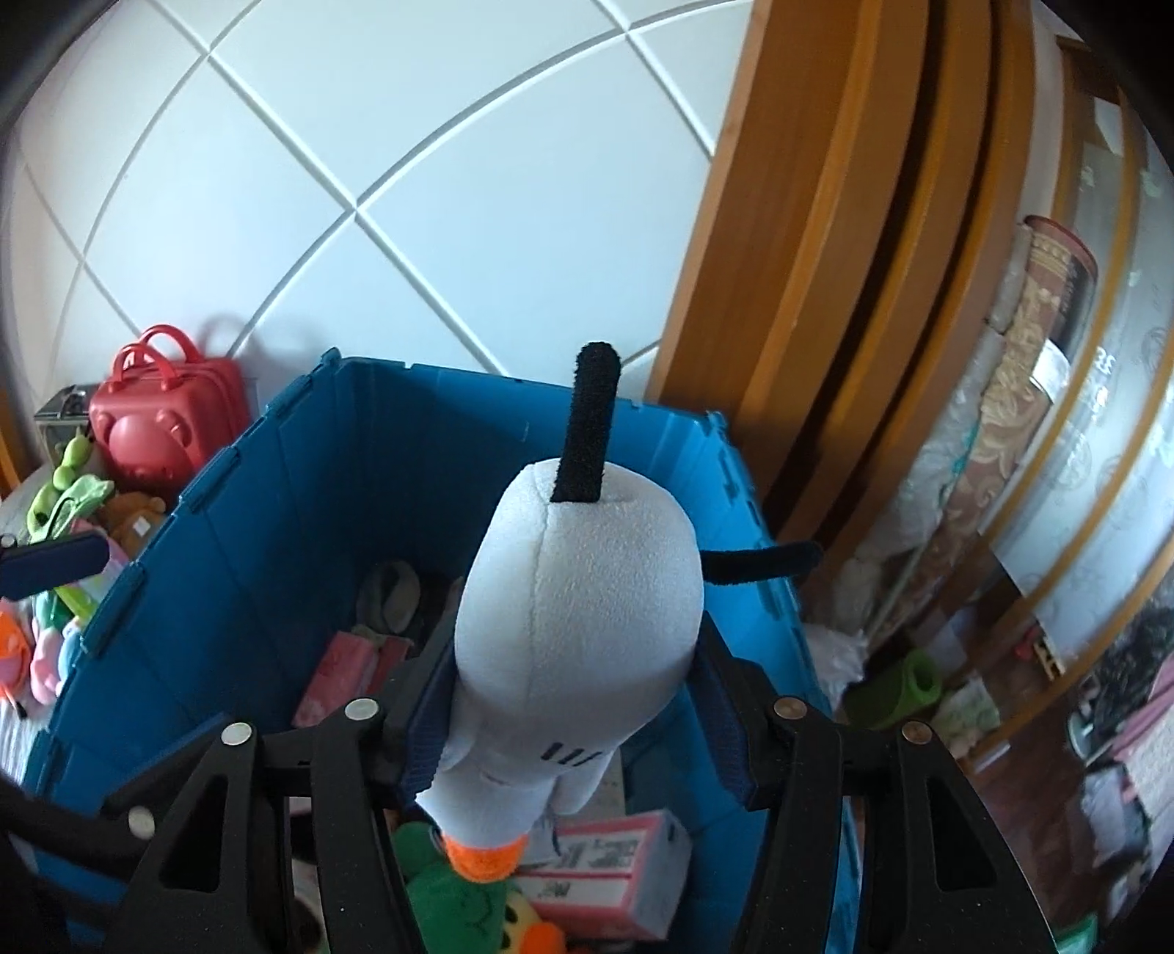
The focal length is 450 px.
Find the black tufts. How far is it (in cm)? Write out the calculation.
Location: (591, 426)
Endpoints: (574, 503), (604, 342)
Size in the image = √((604 - 574)² + (503 - 342)²) = 164 px
Physical size ≈ 3.5 cm
Depth = focal length × physical size / size in the image = 450 × 3.5 / 164 = 9.6 cm
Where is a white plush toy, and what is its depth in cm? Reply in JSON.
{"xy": [580, 610], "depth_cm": 8.3}
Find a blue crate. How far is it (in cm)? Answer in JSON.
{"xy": [309, 470], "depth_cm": 35.0}
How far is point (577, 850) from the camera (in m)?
0.226
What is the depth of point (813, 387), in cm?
50.9
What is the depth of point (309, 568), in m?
0.361
